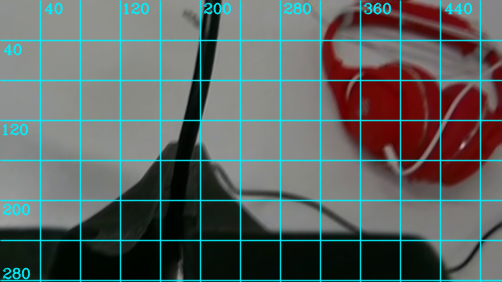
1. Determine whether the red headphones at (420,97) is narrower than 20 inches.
yes
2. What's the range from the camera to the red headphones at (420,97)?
Its depth is about 13.4 inches.
